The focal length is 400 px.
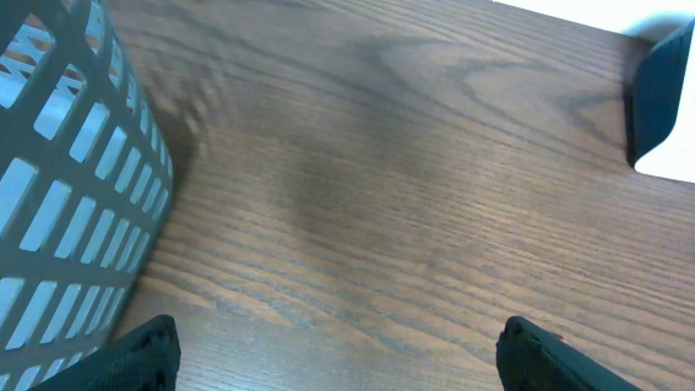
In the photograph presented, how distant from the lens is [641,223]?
35.5cm

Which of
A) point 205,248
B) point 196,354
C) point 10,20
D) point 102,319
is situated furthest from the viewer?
point 205,248

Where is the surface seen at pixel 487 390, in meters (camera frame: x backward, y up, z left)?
(-0.299, -0.147, -0.105)

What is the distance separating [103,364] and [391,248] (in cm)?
26.8

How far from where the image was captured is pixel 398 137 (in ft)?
1.160

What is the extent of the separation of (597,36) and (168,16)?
0.428 meters

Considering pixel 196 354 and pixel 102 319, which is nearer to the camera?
pixel 102 319

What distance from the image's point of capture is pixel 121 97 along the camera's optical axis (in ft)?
0.553

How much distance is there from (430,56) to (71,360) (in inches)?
14.23

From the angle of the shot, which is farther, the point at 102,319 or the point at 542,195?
the point at 542,195

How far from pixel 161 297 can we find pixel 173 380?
0.224 meters

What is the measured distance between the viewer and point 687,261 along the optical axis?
0.349 metres

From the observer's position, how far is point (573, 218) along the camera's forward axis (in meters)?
0.349

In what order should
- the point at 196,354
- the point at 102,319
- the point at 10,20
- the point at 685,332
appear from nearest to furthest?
the point at 10,20
the point at 102,319
the point at 196,354
the point at 685,332

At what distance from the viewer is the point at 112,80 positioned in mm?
157

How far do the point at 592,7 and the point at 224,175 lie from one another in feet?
1.282

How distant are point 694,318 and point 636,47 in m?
0.268

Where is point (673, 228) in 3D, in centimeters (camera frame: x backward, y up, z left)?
(-35.7, -3.0, -29.0)

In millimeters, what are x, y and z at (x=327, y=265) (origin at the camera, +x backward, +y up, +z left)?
(-313, -55, 16)

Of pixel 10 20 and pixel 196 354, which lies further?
pixel 196 354

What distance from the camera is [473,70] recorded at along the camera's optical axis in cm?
38.3

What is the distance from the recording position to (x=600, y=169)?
36.6 cm

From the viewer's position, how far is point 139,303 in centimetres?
28.9
